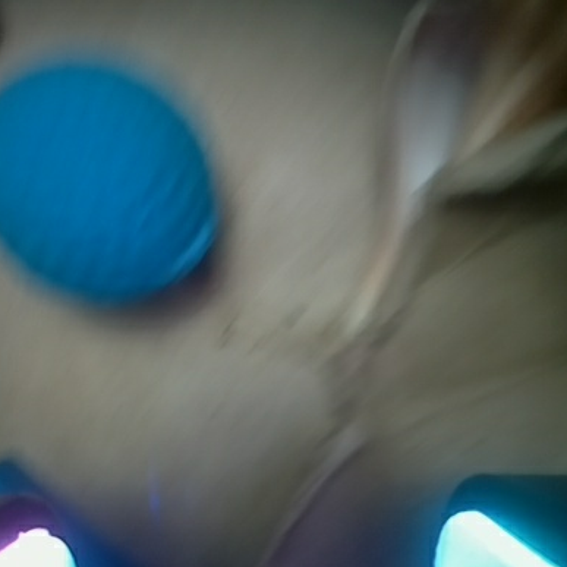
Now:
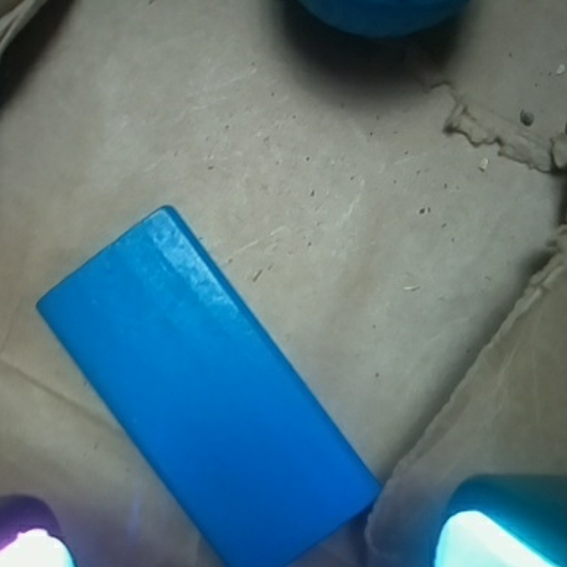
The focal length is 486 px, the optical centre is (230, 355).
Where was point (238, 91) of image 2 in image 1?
[33, 338]
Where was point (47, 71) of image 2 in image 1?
out of view
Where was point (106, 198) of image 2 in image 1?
out of view
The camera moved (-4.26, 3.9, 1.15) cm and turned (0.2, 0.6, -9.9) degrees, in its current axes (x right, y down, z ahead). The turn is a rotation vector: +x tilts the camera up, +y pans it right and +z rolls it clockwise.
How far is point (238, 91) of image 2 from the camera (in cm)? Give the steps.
Same point in image 1: (33, 338)
Lens distortion: too large to triangulate
Estimated depth ≈ 8.9 cm
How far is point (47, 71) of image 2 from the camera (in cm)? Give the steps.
Same point in image 1: out of view, so can't triangulate
Estimated depth ≈ 8.9 cm
